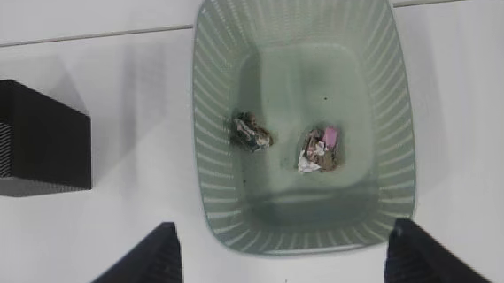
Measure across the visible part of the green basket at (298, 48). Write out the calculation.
Physical span: about 15.8 cm
Edge pixels: (194, 117), (409, 99)
Span in the image = sqrt((409 - 194)^2 + (117 - 99)^2) = 216 px
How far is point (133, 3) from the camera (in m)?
0.44
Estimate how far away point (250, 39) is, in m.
0.40
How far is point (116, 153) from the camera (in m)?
0.41
